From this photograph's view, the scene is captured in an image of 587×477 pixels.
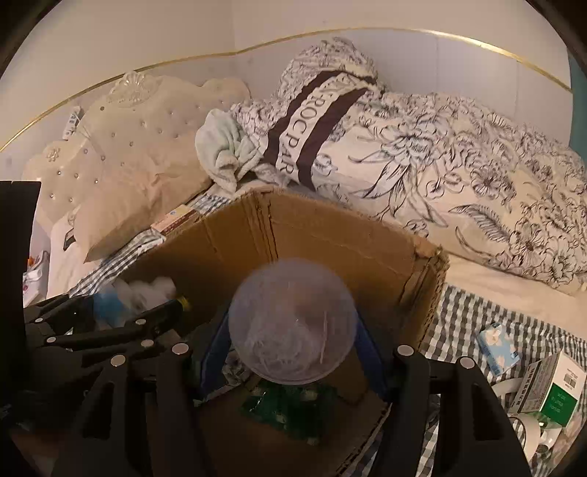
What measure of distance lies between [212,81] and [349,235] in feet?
5.135

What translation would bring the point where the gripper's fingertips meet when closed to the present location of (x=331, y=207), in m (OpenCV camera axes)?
(0.037, -0.075, 0.089)

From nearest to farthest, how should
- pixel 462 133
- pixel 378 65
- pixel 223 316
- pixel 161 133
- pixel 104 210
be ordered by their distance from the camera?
1. pixel 223 316
2. pixel 462 133
3. pixel 104 210
4. pixel 378 65
5. pixel 161 133

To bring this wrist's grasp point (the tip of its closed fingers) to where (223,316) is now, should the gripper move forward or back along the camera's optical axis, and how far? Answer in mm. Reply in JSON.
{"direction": "back", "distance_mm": 36}

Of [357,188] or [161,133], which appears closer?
[357,188]

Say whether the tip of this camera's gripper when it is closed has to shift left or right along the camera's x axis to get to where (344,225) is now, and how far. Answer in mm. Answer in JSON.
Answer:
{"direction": "right", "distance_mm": 49}

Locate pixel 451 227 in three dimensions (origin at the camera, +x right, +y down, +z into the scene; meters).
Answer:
(0.269, -0.033, 0.315)

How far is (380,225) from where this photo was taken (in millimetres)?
189

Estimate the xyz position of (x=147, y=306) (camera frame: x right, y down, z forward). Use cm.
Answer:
(-10.0, 4.1, 12.9)

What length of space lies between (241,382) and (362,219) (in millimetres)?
215

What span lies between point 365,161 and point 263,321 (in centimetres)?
35.5

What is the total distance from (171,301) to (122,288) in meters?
0.039

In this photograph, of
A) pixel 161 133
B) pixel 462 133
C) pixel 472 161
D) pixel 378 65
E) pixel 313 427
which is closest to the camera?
pixel 313 427

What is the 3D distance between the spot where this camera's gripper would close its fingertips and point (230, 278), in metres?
0.180

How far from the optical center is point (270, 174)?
1.970 ft

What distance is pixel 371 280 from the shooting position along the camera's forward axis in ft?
0.755

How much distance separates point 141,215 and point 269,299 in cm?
50.6

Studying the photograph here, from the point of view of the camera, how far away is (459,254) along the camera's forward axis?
0.332 m

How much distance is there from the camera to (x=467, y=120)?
0.348 metres

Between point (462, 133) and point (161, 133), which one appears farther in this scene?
point (161, 133)

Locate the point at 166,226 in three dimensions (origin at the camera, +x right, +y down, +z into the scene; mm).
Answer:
(-285, -46, 451)

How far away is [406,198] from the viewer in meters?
0.344

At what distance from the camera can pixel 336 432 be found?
171mm

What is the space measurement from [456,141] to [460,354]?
1.225 ft

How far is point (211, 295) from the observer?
272 millimetres

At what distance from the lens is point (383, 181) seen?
13.93 inches
